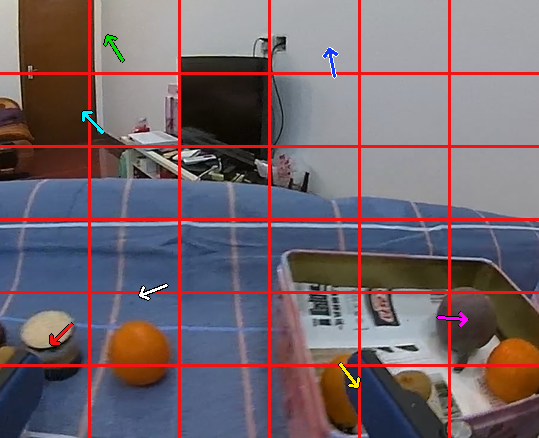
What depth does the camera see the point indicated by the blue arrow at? Around 134.8 cm.
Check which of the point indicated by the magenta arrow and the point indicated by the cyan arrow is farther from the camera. The point indicated by the cyan arrow lies farther out.
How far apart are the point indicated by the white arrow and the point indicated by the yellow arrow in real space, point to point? It comes to 19.6 cm.
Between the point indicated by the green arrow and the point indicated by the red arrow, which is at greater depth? The point indicated by the green arrow is more distant.
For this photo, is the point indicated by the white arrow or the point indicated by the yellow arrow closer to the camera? The point indicated by the yellow arrow.
